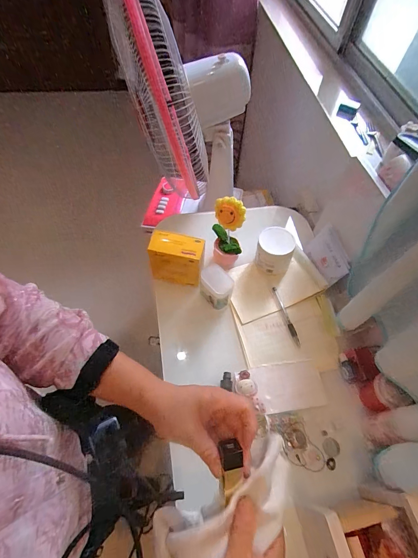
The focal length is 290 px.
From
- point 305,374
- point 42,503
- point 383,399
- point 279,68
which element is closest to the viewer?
point 42,503

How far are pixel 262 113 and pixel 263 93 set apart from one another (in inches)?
2.89

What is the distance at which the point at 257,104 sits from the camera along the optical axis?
3.716 feet

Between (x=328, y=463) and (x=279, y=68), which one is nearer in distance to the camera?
(x=328, y=463)

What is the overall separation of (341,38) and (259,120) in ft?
1.357

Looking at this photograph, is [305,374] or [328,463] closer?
[328,463]

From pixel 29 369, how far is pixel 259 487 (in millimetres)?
273

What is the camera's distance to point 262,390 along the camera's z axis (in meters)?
0.505

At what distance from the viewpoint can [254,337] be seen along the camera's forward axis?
1.851ft

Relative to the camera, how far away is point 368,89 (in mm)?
972

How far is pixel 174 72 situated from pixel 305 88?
0.675m

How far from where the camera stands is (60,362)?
311 millimetres

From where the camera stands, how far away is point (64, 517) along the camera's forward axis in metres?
0.297

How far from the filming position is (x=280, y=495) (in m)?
0.294

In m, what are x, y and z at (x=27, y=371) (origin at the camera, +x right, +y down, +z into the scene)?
(-0.192, 0.098, 0.307)

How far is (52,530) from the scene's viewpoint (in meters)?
0.275

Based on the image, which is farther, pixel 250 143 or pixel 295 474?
pixel 250 143

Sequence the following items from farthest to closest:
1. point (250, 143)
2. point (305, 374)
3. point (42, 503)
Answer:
point (250, 143) > point (305, 374) > point (42, 503)

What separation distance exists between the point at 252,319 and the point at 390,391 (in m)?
0.257

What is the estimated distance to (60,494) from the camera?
299 millimetres

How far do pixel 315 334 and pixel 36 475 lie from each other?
0.486 meters

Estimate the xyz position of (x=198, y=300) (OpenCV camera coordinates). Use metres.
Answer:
(-0.021, 0.044, 0.596)

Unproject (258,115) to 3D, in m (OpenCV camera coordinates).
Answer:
(0.206, -0.670, 1.193)
